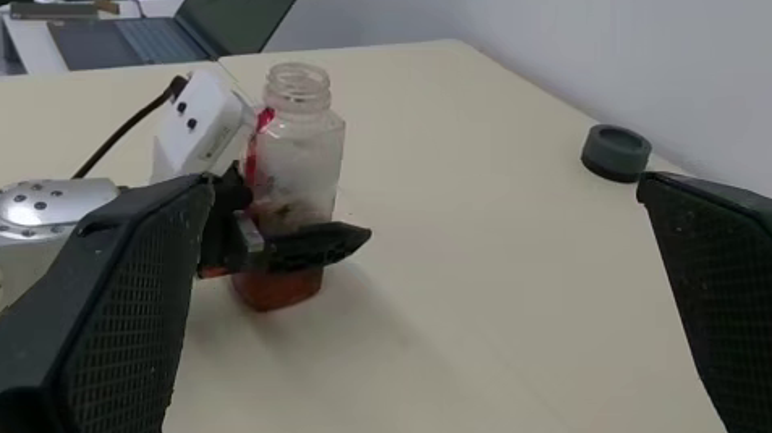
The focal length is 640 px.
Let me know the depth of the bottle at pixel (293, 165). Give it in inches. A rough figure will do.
It's 14 in away.
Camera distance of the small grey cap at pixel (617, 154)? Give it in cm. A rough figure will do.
60 cm.
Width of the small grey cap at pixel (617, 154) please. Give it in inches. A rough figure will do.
roughly 2 in
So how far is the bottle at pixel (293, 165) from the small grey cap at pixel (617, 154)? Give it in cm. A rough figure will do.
My estimate is 37 cm.
